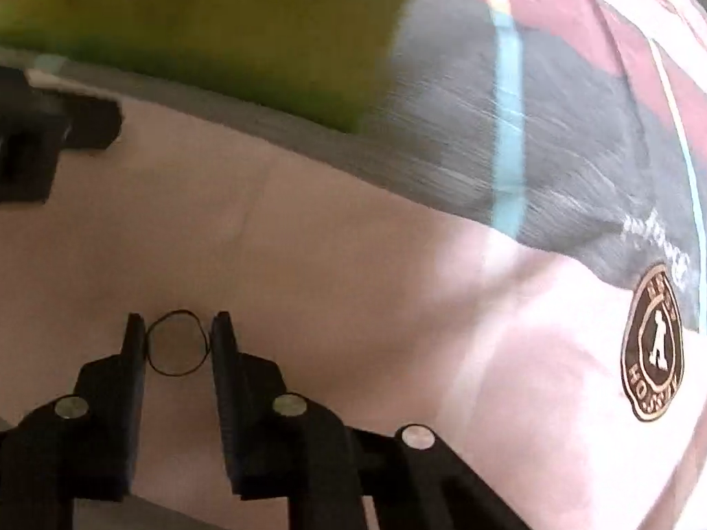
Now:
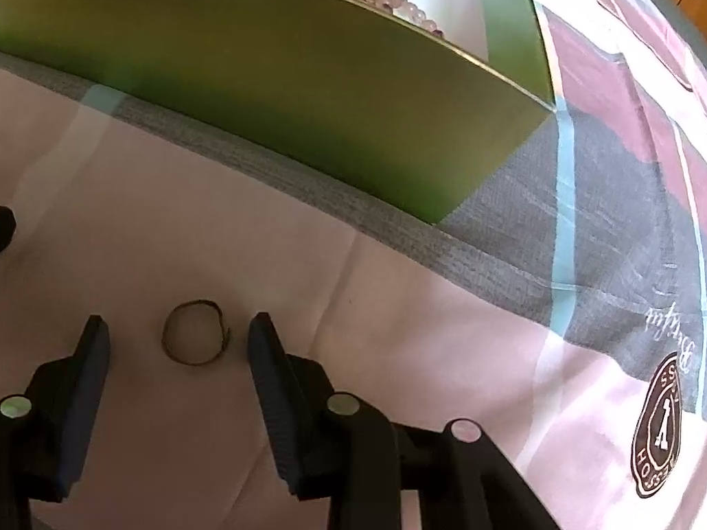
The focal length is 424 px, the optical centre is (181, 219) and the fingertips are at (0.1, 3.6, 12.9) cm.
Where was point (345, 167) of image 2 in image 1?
[262, 92]
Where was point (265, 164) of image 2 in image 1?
[186, 98]
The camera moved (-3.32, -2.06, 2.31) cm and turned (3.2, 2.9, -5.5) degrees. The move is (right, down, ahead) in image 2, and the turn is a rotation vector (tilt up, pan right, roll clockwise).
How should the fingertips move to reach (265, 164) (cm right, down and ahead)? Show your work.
Match in image 1: (186, 98)
Lens distortion: small
With the camera's turn undone = (186, 98) rotated by (-3.2, -2.9, 5.5) degrees = (175, 123)
Shift in x = 175 - 265 = -90 px
Pixels from centre = 175 - 181 = -6 px
Depth = (focal length * move right - pixels from centre * move ahead) / shift = (424 * (-3.32) - (-6) * 2.31) / (-90) = (-1407.68 - (-13.86)) / (-90) = -1393.82 / (-90) = 15.5 cm
Right of the camera = (x - centre x) * depth / focal length = (265 - 181) * 15.5 / 424 = 3.1 cm
Down from the camera = (y - centre y) * depth / focal length = (164 - 219) * 15.5 / 424 = -2.0 cm
Offset = (right, down, depth) - fingertips = (3.1, -2.0, 15.5) - (0.1, 3.6, 12.9) = (3.0, -5.6, 2.6) cm
Between the fingers? no
